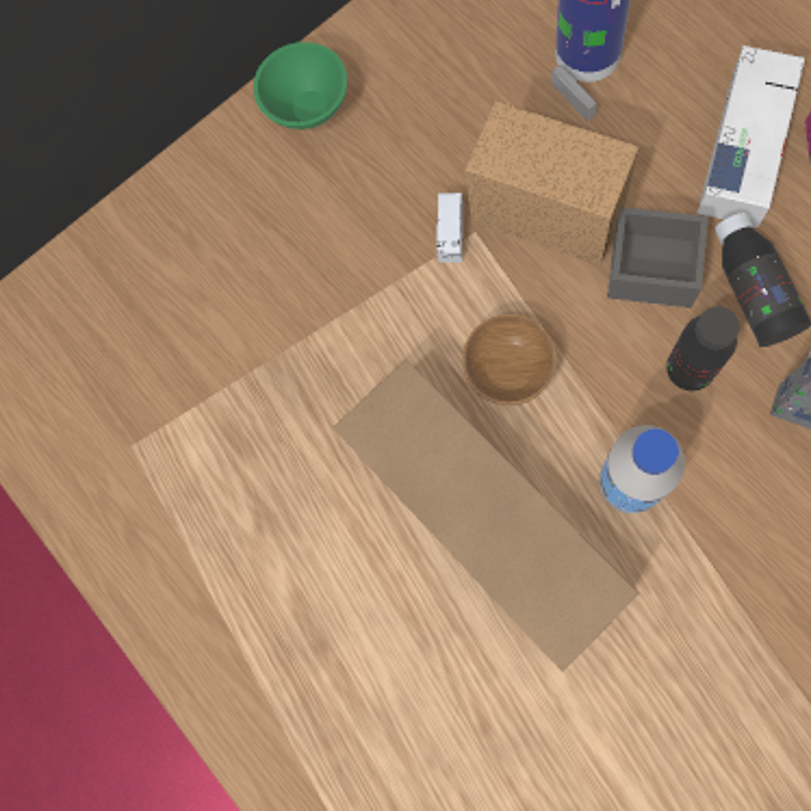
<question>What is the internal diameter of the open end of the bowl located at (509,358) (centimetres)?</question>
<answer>8 cm</answer>
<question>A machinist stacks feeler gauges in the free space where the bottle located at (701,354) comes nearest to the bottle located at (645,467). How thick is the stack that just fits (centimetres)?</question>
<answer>7 cm</answer>
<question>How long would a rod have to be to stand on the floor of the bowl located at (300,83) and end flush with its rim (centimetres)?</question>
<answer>4 cm</answer>
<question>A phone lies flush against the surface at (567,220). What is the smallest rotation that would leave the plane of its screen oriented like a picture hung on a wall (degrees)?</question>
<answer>0 degrees</answer>
